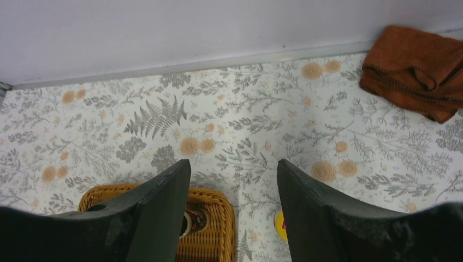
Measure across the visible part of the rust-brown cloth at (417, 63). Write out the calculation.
Physical size ≈ 14.4 cm
Edges: (406, 109), (426, 31)
Size in the image = √((426 - 406)² + (109 - 31)²) = 81 px
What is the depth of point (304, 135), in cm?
43.7
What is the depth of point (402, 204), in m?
0.365
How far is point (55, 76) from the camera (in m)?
0.635
